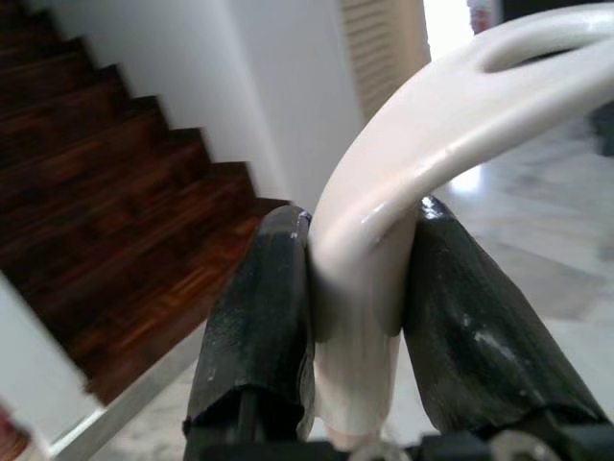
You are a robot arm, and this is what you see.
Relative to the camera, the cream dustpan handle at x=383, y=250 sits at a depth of 6.4 cm.
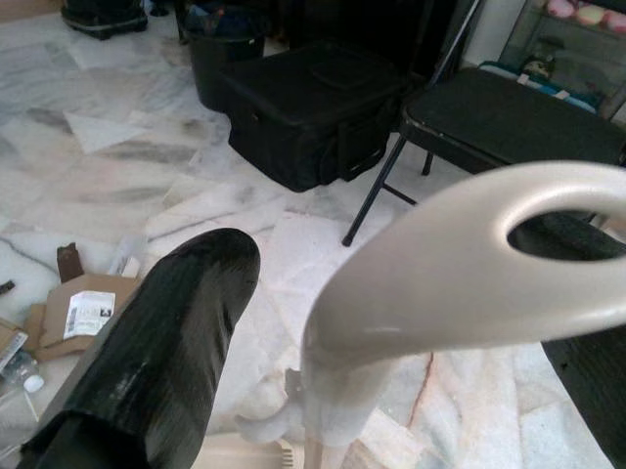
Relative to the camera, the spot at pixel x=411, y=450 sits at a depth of 72.5 cm.
